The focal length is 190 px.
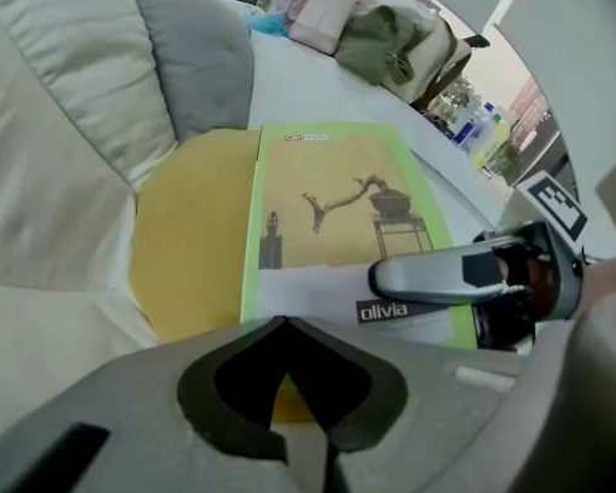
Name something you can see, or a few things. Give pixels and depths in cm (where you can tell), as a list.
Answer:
- round yellow cushion (193, 247): 14.2 cm
- grey pillow (198, 60): 16.9 cm
- green-edged picture book (349, 222)

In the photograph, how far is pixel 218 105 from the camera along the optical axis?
0.742ft

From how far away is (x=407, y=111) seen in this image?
0.40 meters

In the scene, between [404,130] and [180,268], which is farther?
[404,130]

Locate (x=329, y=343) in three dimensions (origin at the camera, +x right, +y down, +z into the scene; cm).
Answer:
(1.0, 4.3, 7.9)

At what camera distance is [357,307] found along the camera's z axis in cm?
11.3

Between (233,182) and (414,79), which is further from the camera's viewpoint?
(414,79)

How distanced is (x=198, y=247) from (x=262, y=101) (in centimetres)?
30.7

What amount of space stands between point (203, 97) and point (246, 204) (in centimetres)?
20.1

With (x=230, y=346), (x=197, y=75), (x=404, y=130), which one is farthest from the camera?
(x=404, y=130)

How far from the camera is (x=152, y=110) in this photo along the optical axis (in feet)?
0.49

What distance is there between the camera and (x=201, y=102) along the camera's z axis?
0.20m

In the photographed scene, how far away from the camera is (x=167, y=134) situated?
0.612 ft

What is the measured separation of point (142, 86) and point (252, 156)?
16.8 centimetres

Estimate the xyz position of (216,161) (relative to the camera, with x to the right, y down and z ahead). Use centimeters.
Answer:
(-11.2, -10.4, 20.1)

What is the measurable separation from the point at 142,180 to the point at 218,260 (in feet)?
0.48

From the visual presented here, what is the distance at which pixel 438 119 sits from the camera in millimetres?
555

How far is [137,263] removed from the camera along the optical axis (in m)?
0.12
